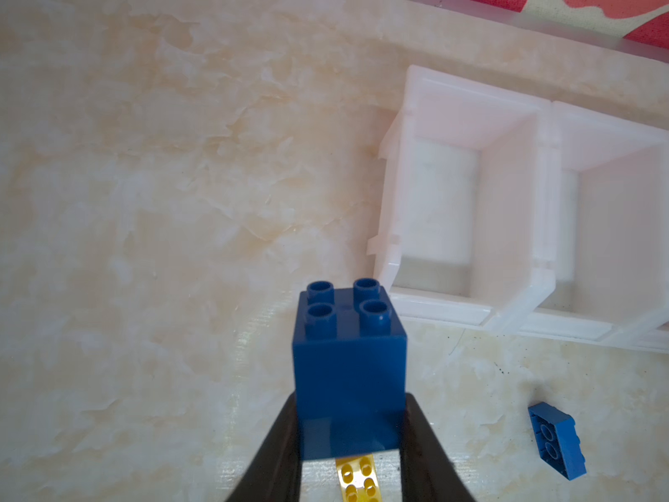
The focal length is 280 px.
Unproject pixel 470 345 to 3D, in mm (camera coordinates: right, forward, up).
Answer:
(137, 275, -88)

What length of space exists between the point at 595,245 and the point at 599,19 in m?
0.280

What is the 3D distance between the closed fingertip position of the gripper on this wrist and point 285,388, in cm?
18.1

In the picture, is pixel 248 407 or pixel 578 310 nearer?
pixel 248 407

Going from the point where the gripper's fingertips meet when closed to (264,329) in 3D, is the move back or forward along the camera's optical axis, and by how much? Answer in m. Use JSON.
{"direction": "forward", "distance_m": 0.163}

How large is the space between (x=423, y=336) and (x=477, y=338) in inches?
2.27

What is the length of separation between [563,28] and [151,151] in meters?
0.492

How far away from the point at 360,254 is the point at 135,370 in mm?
213

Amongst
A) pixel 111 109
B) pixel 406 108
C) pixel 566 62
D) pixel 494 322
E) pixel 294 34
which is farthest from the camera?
pixel 566 62

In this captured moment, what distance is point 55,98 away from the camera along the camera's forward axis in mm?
255

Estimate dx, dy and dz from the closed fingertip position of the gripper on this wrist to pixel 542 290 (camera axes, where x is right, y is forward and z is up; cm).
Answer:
(15.2, 10.8, 2.1)

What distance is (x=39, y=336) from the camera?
0.793 ft

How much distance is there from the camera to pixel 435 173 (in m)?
0.283

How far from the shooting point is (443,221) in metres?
0.281

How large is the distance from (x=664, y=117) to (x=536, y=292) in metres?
0.329

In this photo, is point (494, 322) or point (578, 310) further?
point (578, 310)

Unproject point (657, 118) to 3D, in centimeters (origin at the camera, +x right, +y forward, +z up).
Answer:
(39.4, 31.5, 15.0)

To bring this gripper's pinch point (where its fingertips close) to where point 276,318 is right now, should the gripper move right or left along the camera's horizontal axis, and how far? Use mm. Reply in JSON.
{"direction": "left", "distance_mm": 57}

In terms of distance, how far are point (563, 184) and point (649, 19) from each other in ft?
0.800

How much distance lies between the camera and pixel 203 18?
0.273 m

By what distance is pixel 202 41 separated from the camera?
0.890 feet

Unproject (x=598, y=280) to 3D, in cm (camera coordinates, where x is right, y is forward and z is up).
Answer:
(26.3, 26.3, -2.8)

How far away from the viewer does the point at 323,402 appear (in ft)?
0.260

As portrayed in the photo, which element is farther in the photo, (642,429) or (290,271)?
(642,429)

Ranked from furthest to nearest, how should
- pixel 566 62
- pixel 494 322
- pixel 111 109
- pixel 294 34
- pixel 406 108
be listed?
pixel 566 62 → pixel 294 34 → pixel 111 109 → pixel 494 322 → pixel 406 108

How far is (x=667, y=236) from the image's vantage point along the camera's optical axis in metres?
0.214

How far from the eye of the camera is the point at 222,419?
250 millimetres
